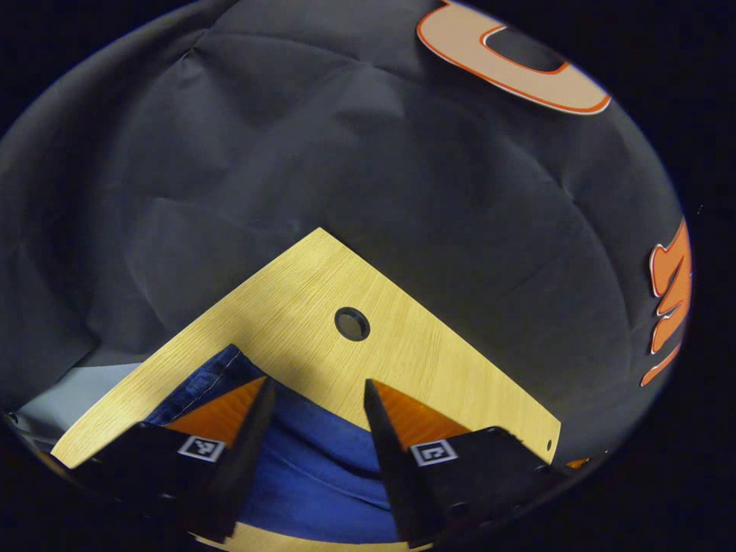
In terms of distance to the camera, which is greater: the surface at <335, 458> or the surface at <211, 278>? surface at <211, 278>
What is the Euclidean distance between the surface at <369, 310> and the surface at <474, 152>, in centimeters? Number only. 32.3
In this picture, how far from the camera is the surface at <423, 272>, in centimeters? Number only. 44.1
